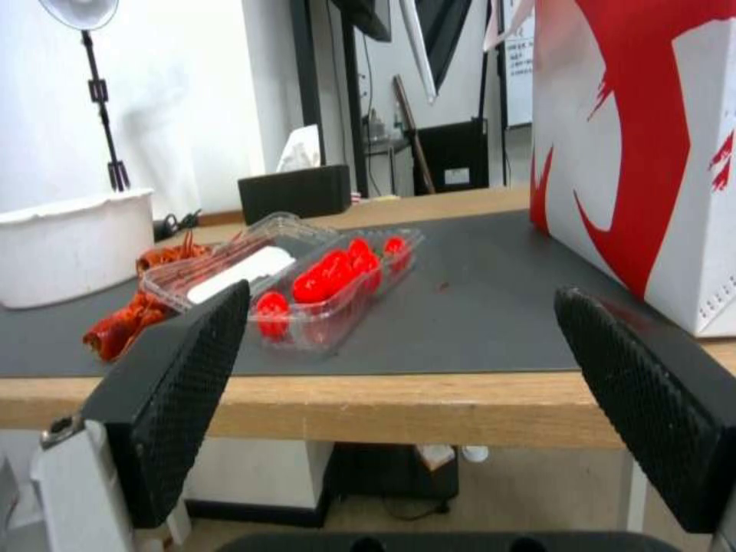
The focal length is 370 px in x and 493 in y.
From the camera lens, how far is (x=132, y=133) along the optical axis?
95.8 centimetres

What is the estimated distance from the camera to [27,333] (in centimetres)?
40.9

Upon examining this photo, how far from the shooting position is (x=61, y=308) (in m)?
0.468

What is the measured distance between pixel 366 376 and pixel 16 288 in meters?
0.498

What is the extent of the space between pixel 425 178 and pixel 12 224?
96.74 inches

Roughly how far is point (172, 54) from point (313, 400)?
2.997ft

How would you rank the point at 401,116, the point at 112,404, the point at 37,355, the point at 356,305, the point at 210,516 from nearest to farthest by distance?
1. the point at 112,404
2. the point at 356,305
3. the point at 37,355
4. the point at 210,516
5. the point at 401,116

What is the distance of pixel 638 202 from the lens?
0.838 ft

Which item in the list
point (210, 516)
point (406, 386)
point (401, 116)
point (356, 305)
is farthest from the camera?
point (401, 116)

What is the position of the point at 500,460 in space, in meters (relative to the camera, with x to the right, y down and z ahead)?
(0.447, 0.478, 1.284)

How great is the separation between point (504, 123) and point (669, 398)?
2595 mm

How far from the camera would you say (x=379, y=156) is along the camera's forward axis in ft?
6.185

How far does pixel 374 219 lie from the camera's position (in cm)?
68.6

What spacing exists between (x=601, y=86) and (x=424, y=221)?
0.343 m

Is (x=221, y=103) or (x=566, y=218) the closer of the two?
(x=566, y=218)

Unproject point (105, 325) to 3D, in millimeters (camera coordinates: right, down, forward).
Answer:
(-221, 31, 308)

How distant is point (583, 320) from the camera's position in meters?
0.105

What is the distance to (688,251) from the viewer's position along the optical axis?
0.218m

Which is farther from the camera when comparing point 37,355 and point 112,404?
point 37,355

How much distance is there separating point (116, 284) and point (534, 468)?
1248 mm

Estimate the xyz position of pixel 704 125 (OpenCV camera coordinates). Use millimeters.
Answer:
(181, -61, 201)

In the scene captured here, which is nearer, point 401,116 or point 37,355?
point 37,355

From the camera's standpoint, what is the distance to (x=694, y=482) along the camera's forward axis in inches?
2.79
